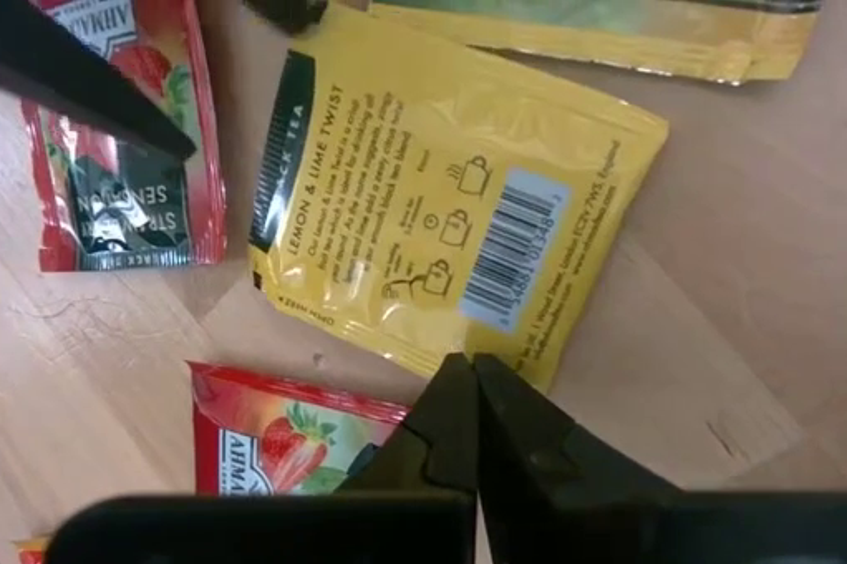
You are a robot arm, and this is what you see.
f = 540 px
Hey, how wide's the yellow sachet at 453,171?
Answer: 7.5 centimeters
